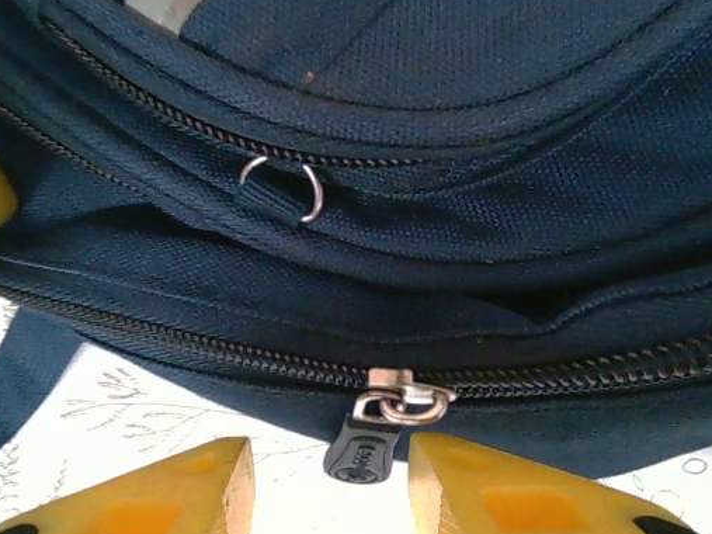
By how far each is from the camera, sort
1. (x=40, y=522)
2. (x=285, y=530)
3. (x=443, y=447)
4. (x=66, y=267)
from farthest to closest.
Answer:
(x=285, y=530) → (x=66, y=267) → (x=443, y=447) → (x=40, y=522)

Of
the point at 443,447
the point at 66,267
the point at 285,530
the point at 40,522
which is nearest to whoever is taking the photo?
the point at 40,522

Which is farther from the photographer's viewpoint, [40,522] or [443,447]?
[443,447]

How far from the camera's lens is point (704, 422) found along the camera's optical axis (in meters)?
0.12

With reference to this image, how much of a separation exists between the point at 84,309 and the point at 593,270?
0.10 meters

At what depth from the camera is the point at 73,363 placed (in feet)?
0.57

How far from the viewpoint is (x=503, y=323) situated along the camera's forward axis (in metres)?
0.11

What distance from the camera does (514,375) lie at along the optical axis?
0.360 feet

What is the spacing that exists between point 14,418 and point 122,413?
0.04 m

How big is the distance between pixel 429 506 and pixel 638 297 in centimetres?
5.6

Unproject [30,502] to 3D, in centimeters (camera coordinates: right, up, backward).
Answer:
(-10.4, -7.5, -17.0)

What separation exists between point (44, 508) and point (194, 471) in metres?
0.02

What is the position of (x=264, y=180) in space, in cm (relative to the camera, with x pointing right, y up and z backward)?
(-1.6, 1.5, -9.5)

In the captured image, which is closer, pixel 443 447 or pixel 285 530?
pixel 443 447

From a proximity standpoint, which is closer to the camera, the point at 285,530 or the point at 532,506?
the point at 532,506

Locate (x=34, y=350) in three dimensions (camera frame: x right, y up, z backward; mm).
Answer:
(-105, -27, -173)

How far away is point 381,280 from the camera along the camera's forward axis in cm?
10.8

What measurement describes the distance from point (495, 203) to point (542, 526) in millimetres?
51

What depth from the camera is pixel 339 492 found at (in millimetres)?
166

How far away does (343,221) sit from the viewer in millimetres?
98

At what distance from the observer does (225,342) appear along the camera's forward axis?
4.48 inches

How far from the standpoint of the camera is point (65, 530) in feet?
0.20

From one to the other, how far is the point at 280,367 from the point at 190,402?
0.236ft
